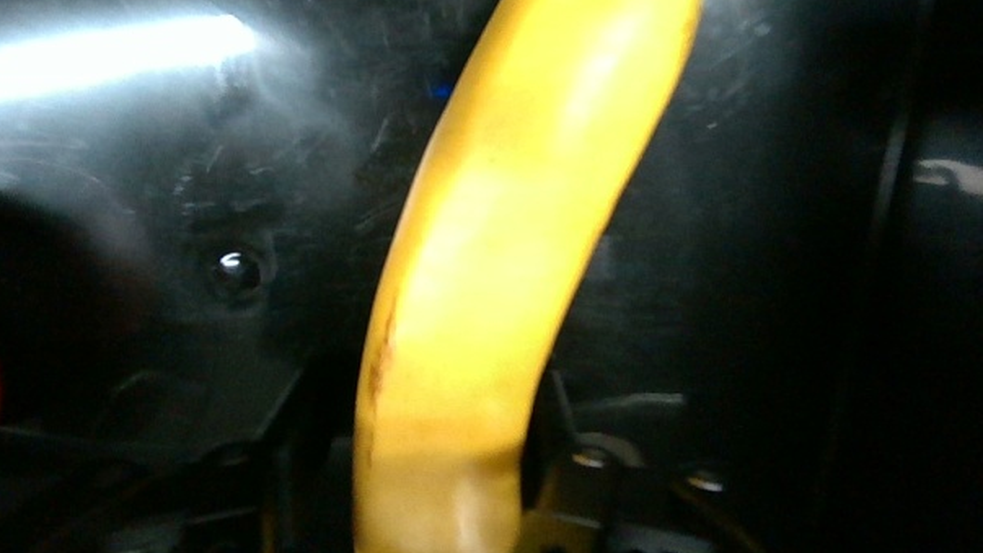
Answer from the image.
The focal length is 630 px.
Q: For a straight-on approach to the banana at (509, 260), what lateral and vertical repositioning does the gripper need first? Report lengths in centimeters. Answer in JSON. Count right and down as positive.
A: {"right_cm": 1.8, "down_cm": -5.3}
